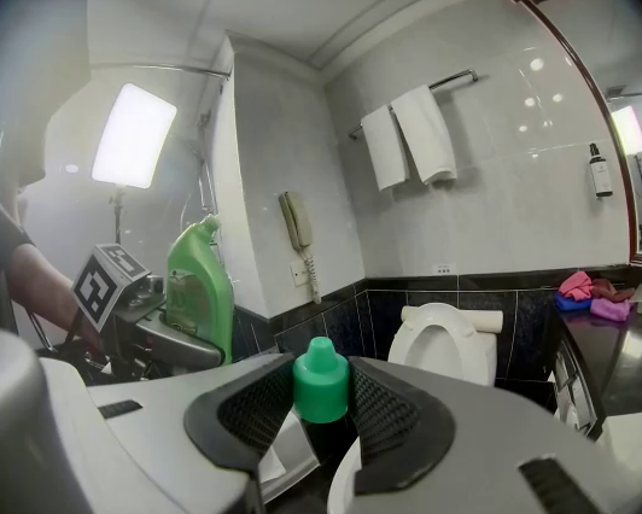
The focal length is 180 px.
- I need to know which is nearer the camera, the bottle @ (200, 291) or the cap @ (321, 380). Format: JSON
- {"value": "cap"}
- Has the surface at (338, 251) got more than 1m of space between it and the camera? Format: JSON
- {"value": false}
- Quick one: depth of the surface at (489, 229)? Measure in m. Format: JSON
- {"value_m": 0.516}
